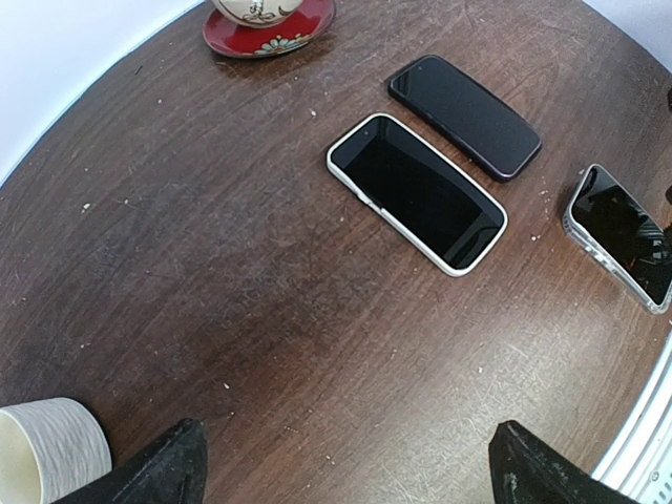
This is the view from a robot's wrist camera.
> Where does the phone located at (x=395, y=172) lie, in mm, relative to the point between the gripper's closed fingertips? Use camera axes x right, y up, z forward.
40, 127, 189
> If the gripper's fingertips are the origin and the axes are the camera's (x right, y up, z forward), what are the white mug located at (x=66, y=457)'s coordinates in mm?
-211, -93, 88
